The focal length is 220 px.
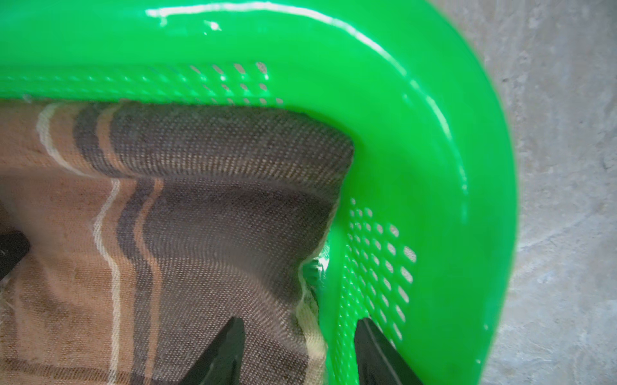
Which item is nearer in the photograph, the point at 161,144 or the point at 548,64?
the point at 161,144

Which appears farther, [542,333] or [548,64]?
[542,333]

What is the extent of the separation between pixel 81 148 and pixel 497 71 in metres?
0.22

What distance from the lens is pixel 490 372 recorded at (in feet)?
0.54

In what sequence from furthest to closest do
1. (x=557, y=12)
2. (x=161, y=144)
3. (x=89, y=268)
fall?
1. (x=89, y=268)
2. (x=557, y=12)
3. (x=161, y=144)

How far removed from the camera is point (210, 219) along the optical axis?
0.407 feet

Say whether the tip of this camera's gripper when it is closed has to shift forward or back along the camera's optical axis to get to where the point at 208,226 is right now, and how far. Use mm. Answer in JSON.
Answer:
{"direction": "forward", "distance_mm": 30}

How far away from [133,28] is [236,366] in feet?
0.36

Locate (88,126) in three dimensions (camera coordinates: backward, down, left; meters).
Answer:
(-0.096, -0.030, 0.095)

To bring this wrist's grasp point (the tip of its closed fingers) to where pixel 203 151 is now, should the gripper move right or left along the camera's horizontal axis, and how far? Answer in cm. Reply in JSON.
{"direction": "left", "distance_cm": 4.3}

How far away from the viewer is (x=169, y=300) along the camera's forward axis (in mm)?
143

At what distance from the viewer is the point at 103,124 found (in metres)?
0.09

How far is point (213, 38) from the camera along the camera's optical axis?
0.207 feet

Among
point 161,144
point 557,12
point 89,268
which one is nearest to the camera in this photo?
point 161,144

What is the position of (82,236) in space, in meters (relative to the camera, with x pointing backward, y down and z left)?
(-0.137, 0.023, 0.139)

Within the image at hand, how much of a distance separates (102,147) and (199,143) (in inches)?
1.77

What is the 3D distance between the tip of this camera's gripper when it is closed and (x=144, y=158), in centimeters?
9.8

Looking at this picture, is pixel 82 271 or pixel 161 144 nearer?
pixel 161 144

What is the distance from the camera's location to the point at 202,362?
6.5 centimetres

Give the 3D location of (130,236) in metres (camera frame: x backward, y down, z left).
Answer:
(-0.131, 0.022, 0.104)

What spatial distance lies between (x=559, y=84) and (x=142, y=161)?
0.727 ft

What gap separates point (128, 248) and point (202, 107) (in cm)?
10.1

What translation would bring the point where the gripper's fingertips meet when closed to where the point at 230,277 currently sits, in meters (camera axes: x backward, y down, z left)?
(-0.038, -0.005, 0.045)

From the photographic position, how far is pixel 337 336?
0.14 m

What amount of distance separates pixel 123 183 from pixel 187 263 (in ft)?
0.19

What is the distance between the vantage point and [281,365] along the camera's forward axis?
0.13 meters

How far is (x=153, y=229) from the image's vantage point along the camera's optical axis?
12.8 cm
